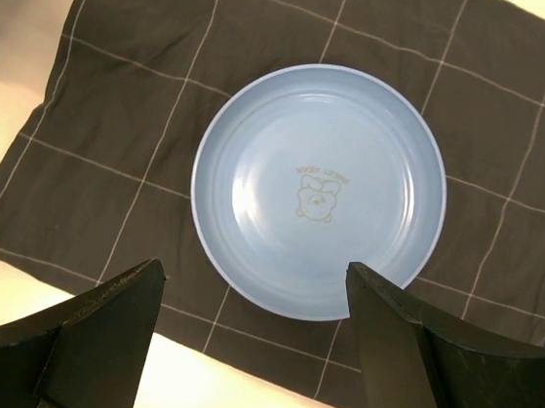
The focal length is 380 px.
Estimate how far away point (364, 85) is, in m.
0.30
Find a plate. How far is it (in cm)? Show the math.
Location: (318, 191)
Endpoints: (204, 249), (429, 131)
Apparent span = √((429 - 204)² + (249 - 131)²) = 254 px
Physical span ≈ 19.9 cm
Distance = focal length · physical span / apparent span = 380 · 19.9 / 254 = 29.8 cm
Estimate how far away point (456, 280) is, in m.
0.32
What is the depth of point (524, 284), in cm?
32.5
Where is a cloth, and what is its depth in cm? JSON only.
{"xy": [95, 119], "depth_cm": 30.7}
